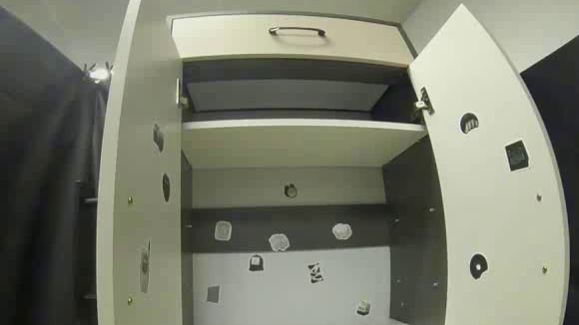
camera-nearest of point (81, 97) and point (345, 301):
point (345, 301)
the white shoe cabinet near (304, 147) distance to camera (inches):
27.8
camera distance point (93, 91) minus point (163, 278) (inches):
28.7
point (278, 202) depth value (inches):
30.9
3D dist the white shoe cabinet near (304, 147) to point (345, 301) (inches):
17.3
